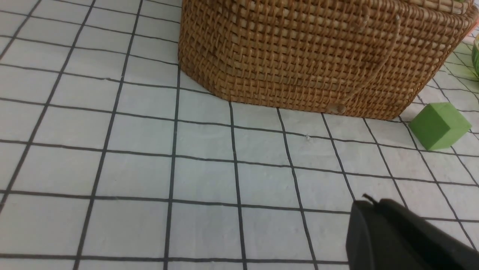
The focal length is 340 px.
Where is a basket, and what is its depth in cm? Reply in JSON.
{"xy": [343, 57], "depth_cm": 28.1}
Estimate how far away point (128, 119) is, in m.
0.279
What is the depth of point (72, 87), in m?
0.288
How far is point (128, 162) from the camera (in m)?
0.249
